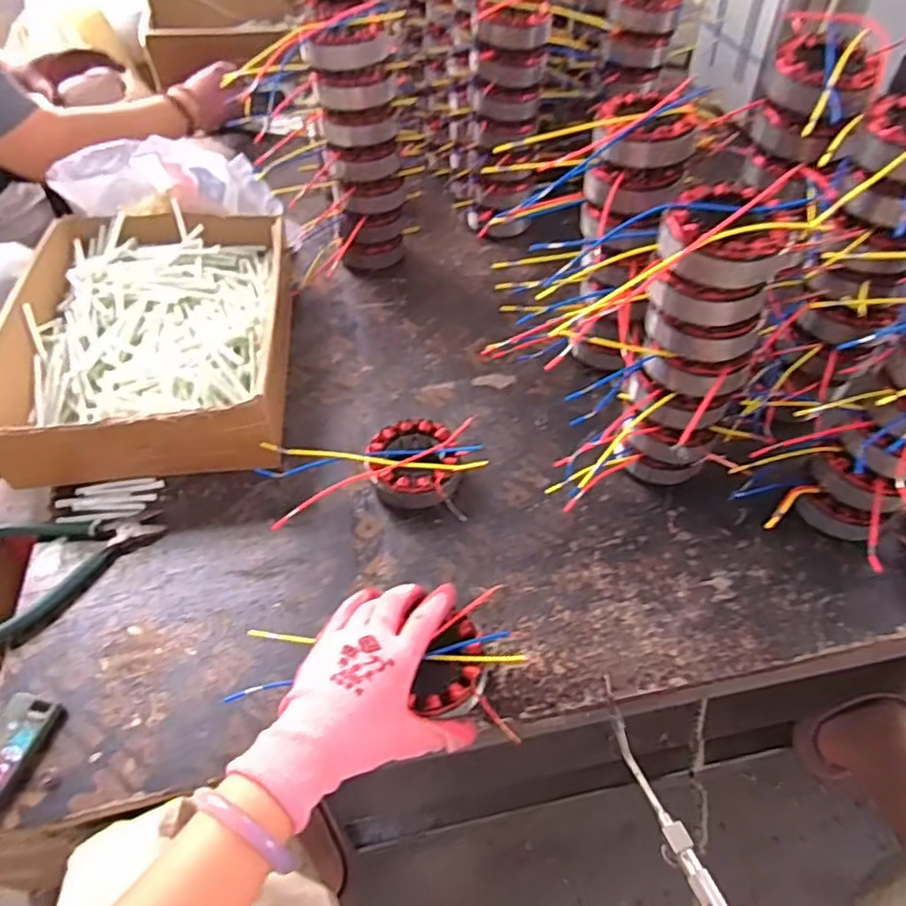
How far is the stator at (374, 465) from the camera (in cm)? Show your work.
Edges: (270, 451), (473, 418)
True size ≈ 18.9 cm
Size in the image = sqrt((473 - 270)^2 + (451 - 418)^2) = 206 px
Focal length ≈ 650 px
Depth = focal length * true size / size in the image = 650 * 18.9 / 206 = 59.6 cm
